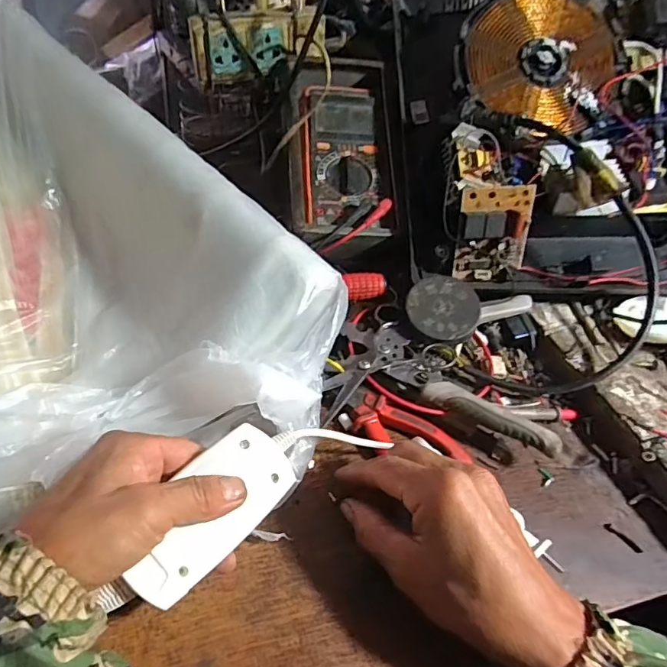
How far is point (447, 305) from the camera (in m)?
0.390
